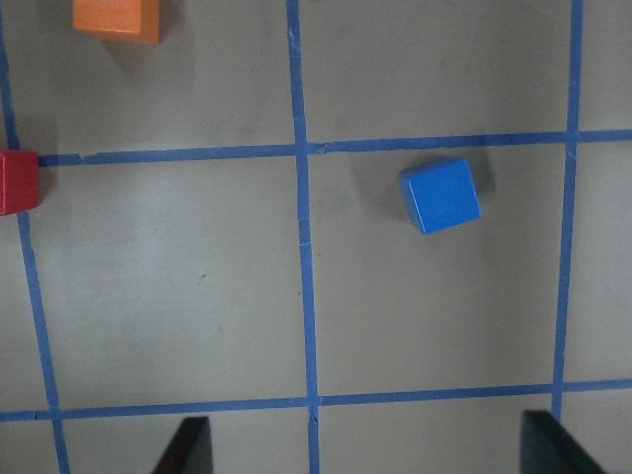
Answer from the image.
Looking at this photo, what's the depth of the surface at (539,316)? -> 18.8 inches from the camera.
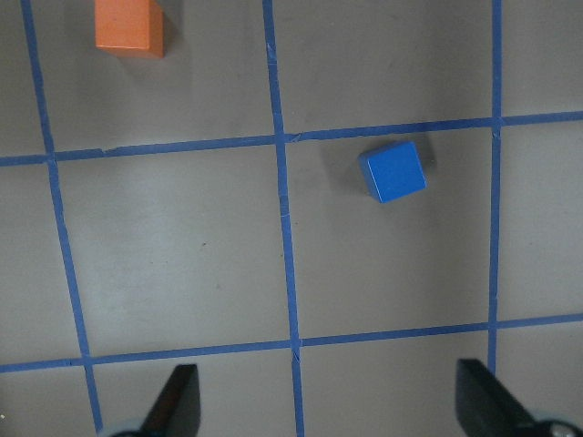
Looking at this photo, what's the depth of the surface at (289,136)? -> 17.9 inches from the camera.
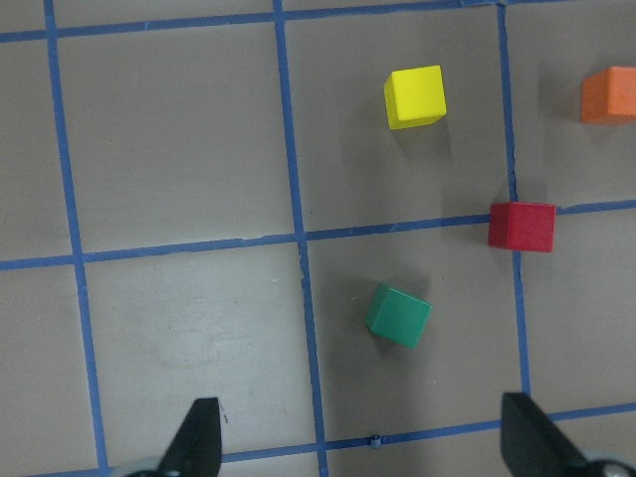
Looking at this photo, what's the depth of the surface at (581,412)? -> 21.0 inches from the camera.
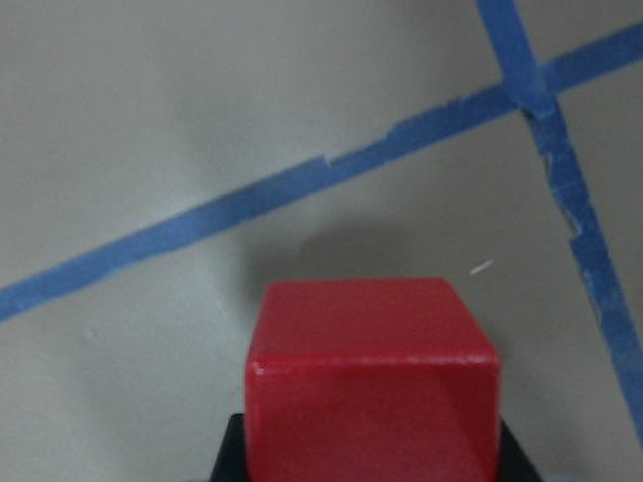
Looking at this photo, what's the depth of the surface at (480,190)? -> 7.3 inches from the camera.
